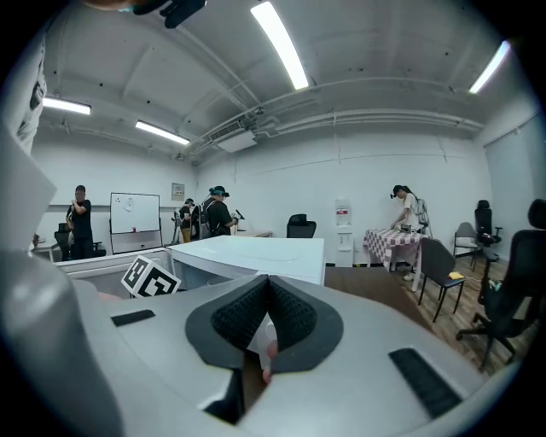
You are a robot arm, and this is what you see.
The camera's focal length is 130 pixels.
Question: Depth estimate for the spot at (374,128), please.
a: 3 feet
b: 6 feet
Answer: b

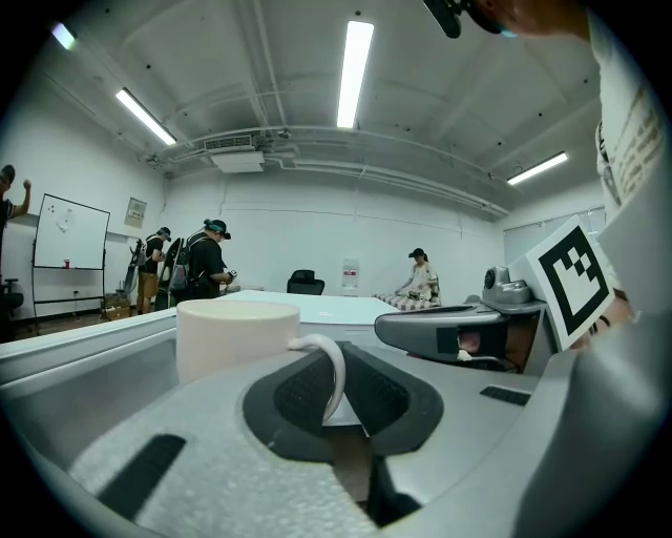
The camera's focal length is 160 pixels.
Question: Depth estimate for the spot at (464,252), please.
a: 17 feet
b: 10 feet
c: 31 feet
Answer: b

